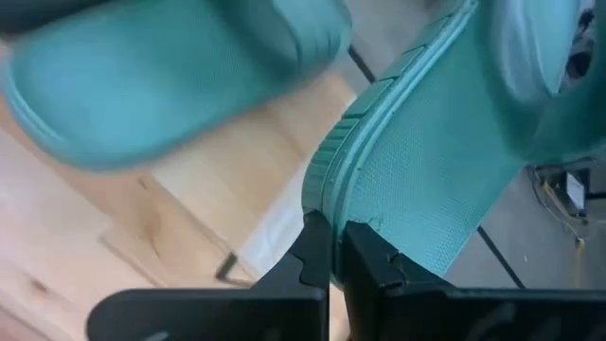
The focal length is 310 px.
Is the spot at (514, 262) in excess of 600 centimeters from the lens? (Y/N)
N

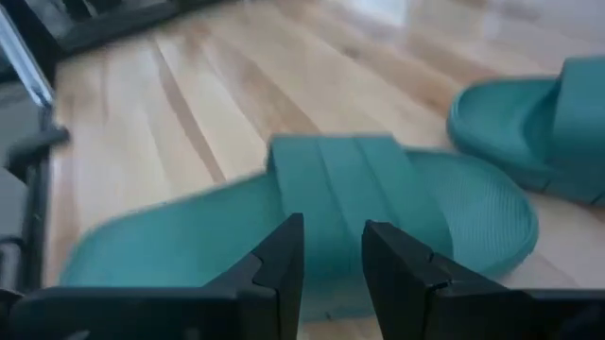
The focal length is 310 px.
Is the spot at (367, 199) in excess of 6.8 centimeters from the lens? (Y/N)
Y

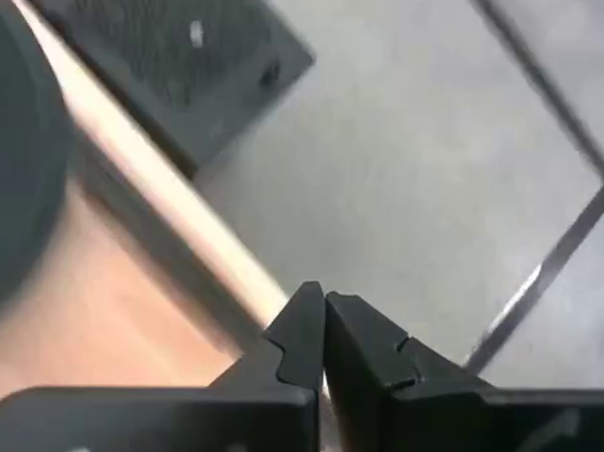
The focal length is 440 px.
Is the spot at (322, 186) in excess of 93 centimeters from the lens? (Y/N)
Y

